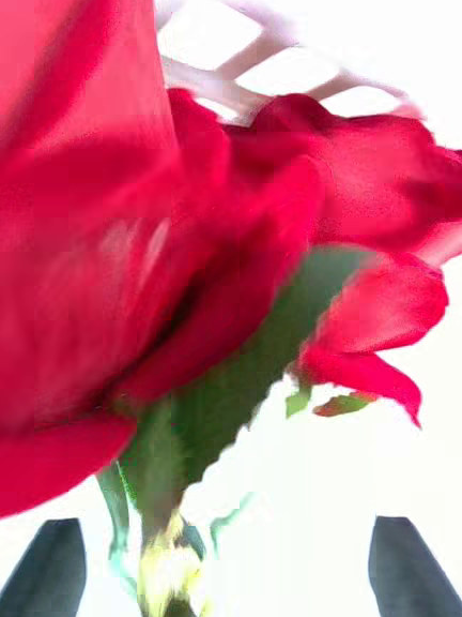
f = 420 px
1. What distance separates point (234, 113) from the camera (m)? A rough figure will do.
about 0.13 metres
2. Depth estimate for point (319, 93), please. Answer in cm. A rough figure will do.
about 11 centimetres
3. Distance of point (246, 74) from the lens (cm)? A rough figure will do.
about 11 centimetres
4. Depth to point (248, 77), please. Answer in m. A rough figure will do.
about 0.11 metres
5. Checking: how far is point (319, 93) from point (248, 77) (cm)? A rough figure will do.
about 2 centimetres
